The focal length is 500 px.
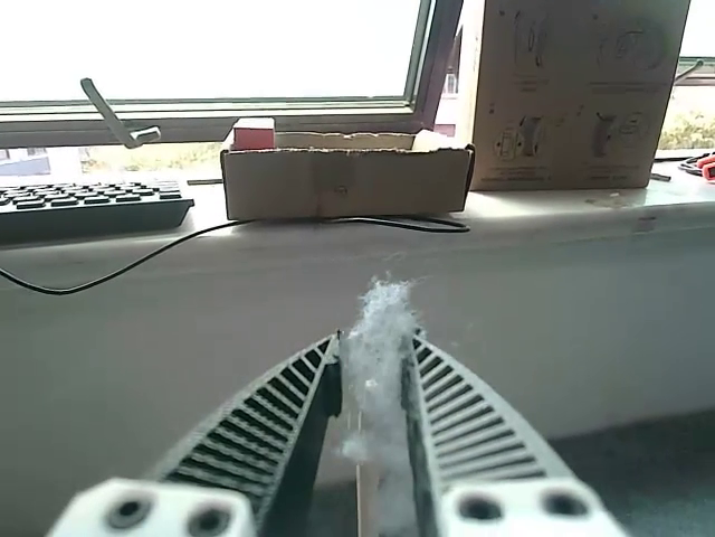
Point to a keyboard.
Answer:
(91,204)

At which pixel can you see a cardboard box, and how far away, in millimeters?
(348,180), 357 millimeters

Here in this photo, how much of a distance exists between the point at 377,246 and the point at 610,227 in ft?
0.673

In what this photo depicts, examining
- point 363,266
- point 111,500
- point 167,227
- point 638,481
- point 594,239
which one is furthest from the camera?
point 638,481

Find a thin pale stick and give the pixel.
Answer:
(363,497)

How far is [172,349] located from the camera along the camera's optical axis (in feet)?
1.298

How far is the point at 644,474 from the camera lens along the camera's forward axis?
1.625ft

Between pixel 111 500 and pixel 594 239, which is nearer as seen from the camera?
pixel 111 500

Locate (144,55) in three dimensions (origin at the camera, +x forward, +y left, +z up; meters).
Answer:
(0.632, 0.266, 0.266)

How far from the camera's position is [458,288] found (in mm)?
436

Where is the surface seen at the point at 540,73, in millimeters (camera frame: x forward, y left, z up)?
(428, -154, 165)

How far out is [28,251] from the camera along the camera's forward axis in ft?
1.054

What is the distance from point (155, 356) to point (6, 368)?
0.104 meters

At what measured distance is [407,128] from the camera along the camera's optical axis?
29.15 inches

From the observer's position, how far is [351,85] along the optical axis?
71.6 cm

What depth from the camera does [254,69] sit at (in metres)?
0.672

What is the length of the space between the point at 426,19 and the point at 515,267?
0.396m

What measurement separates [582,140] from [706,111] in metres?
0.751

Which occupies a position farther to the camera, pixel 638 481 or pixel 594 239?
pixel 638 481

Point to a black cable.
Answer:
(165, 247)

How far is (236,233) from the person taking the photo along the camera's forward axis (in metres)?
0.354
